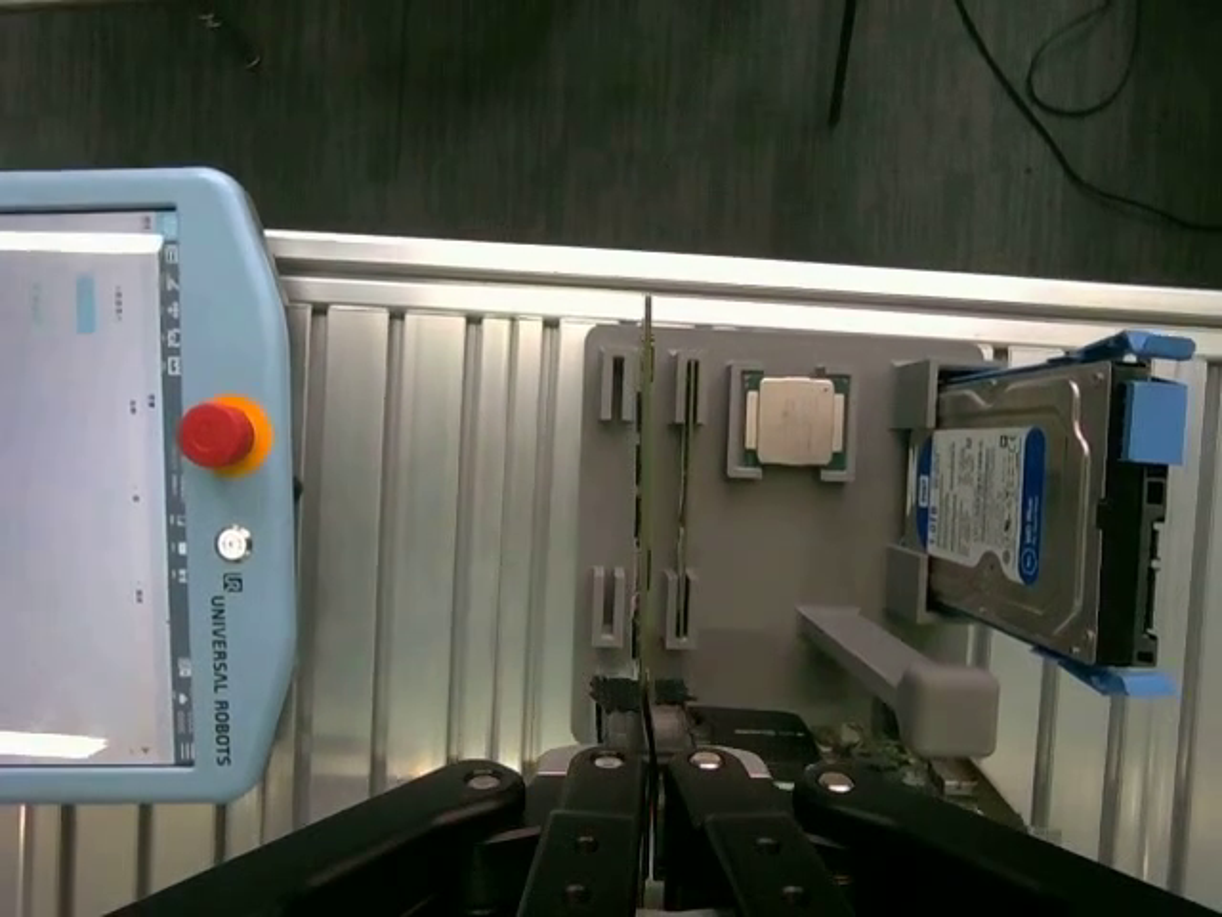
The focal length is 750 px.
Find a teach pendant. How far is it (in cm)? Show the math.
Pixel: (115, 497)
Edges: (148, 169), (148, 803)
Apparent size = 803 - 169 = 634 px
Real size ≈ 29.5 cm
Distance from the camera = focal length × real size / apparent size = 750 × 29.5 / 634 = 34.9 cm
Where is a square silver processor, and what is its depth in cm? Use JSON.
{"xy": [797, 423], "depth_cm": 37.5}
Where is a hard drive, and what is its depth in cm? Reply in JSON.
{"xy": [1003, 505], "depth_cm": 29.8}
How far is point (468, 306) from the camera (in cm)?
38.8
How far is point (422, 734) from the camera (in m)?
0.392
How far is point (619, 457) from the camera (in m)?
0.386
